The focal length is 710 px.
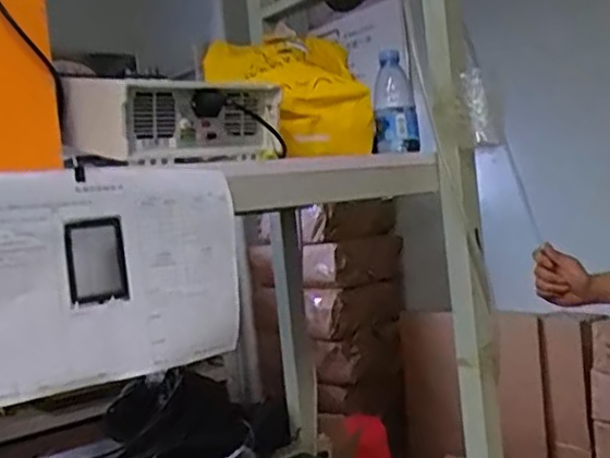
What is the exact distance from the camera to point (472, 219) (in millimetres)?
1042

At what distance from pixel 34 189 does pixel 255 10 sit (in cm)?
73.3

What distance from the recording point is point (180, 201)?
30.00 inches

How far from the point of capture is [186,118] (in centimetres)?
81.7

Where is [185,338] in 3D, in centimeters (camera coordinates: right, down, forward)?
(-12.7, 11.7, 76.6)

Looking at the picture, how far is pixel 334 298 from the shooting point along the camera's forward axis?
2.697 m

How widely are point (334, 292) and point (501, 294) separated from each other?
69.8 cm

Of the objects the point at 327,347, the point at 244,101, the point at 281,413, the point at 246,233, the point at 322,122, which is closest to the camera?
the point at 244,101

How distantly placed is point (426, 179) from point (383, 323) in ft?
5.920

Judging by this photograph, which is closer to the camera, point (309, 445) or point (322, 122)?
point (322, 122)

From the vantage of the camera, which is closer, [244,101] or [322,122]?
[244,101]

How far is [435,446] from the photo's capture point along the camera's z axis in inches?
104.56

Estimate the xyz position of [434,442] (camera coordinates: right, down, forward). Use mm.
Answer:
(484, 799, 2656)

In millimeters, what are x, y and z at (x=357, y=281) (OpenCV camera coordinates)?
(202, 202, 2713)

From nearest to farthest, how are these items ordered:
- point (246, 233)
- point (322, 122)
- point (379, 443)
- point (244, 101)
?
point (244, 101) → point (322, 122) → point (379, 443) → point (246, 233)

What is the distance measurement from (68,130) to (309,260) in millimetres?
1848

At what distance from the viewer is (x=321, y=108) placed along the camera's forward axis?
951 millimetres

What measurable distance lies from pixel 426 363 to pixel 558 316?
602mm

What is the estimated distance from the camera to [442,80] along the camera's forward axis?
3.330ft

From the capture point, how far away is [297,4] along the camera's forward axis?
1.119m

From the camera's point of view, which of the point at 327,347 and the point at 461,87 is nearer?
the point at 461,87

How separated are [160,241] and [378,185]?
13.45 inches

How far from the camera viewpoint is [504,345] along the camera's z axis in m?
2.306
